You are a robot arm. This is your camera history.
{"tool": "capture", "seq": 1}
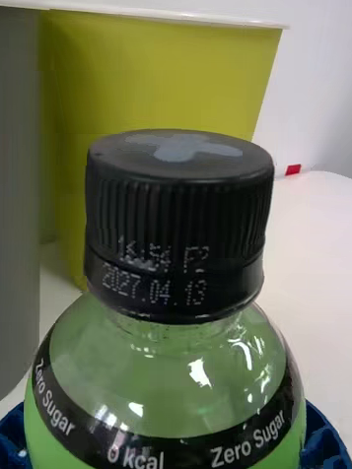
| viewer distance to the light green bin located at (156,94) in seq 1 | 24 cm. |
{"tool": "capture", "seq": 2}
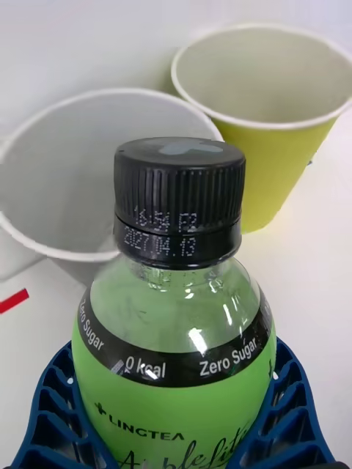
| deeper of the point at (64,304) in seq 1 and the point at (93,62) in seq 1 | The point at (64,304) in seq 1. |
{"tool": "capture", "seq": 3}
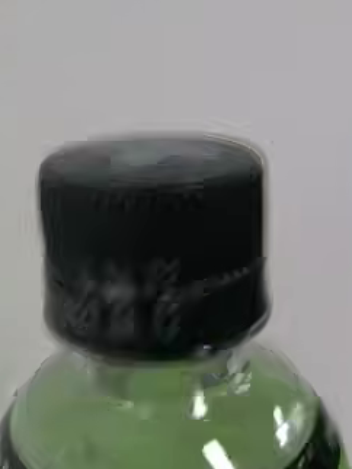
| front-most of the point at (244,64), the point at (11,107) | The point at (11,107). |
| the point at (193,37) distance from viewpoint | 23 cm. |
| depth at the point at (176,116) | 23 cm. |
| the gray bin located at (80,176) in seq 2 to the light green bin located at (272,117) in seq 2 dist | 30 cm. |
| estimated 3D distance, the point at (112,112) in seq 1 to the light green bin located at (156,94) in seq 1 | 3 cm. |
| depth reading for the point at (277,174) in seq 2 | 33 cm. |
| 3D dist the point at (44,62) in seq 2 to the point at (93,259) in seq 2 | 22 cm. |
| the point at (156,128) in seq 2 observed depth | 32 cm. |
